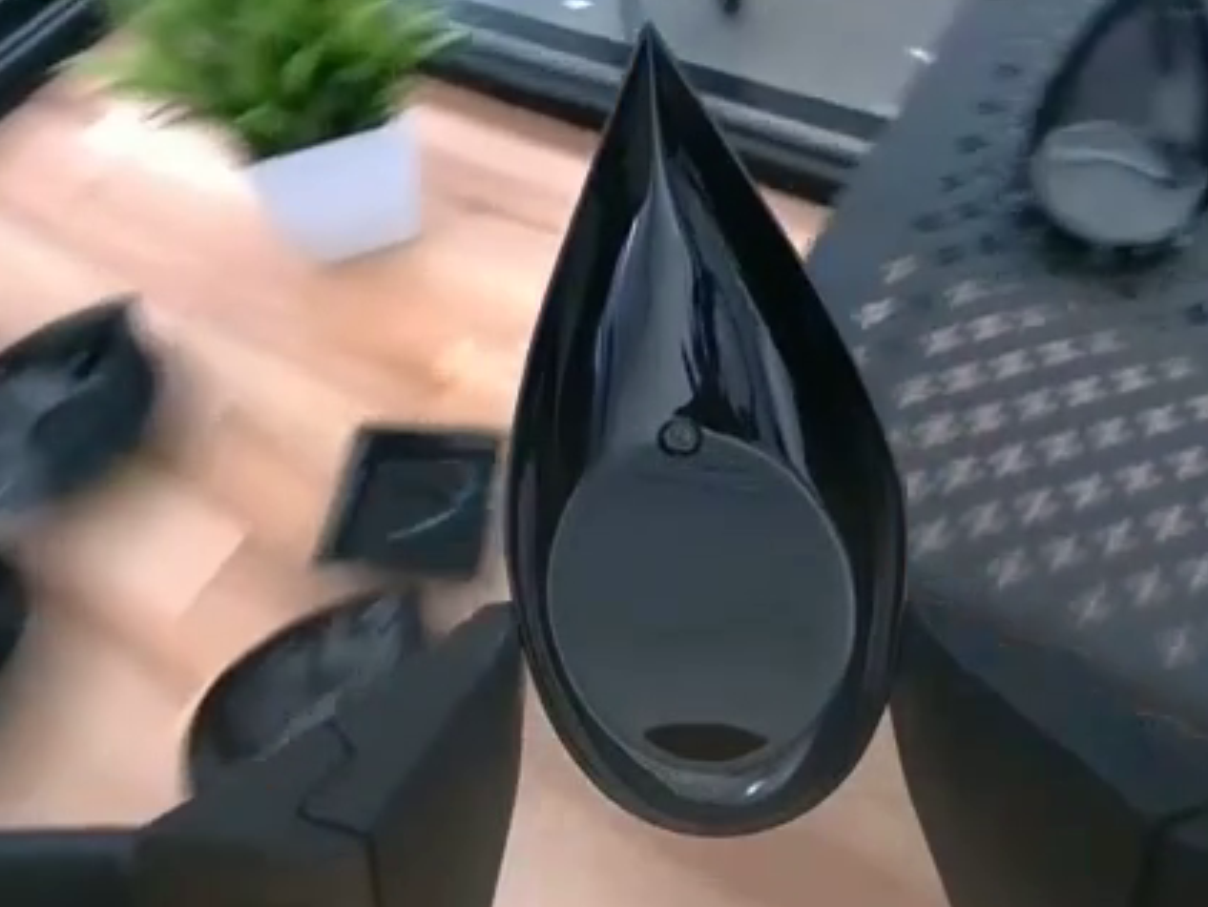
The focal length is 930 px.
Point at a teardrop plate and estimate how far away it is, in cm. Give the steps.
Position in the image: (699, 505)
Opposite edges: (516, 432), (880, 432)
Span in pixels = 880 - 516 = 364 px
Actual span ~ 3.9 cm
Depth = focal length * actual span / span in pixels = 930 * 3.9 / 364 = 10.0 cm
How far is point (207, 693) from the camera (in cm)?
30.3
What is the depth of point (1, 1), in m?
0.54
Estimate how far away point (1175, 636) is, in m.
0.17
